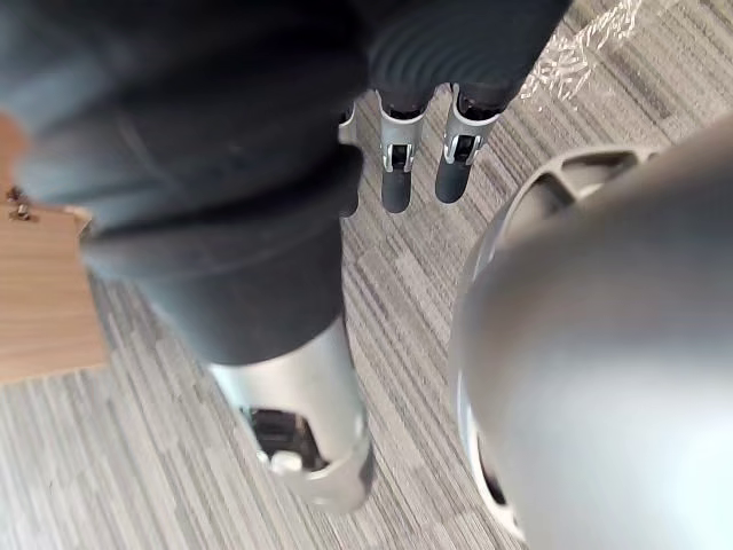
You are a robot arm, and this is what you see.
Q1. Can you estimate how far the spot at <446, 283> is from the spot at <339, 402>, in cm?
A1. Close to 56 centimetres.

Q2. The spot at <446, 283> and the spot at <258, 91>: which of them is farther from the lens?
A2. The spot at <446, 283> is further away.

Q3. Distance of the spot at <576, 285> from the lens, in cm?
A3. The depth is 8 centimetres.

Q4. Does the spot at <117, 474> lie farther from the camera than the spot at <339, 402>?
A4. Yes

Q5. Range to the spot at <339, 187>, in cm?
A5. Close to 5 centimetres.

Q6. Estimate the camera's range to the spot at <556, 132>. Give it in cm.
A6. I'd say 52 centimetres.

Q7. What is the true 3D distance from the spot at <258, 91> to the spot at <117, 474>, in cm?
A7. ~135 centimetres

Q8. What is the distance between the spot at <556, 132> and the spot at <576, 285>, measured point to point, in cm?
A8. About 56 centimetres.

